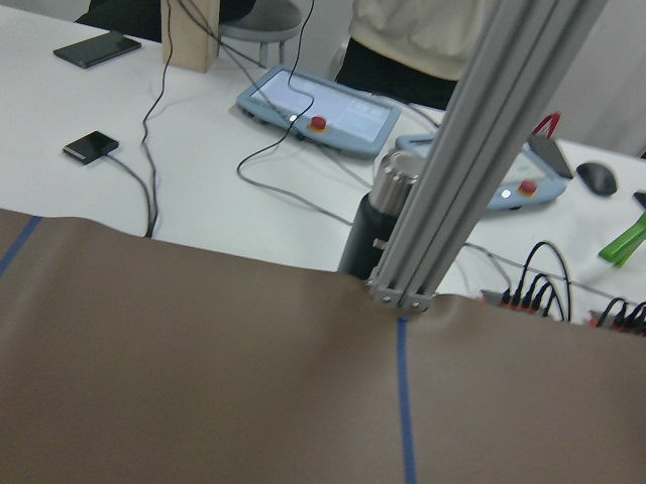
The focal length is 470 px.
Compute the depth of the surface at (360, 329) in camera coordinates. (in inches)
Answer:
It's 19.2 in away.
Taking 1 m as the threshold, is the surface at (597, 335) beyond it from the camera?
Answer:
nope
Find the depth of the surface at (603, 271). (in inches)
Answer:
Approximately 32.1 in.
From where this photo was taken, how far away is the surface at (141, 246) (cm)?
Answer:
Depth: 50.0 cm.
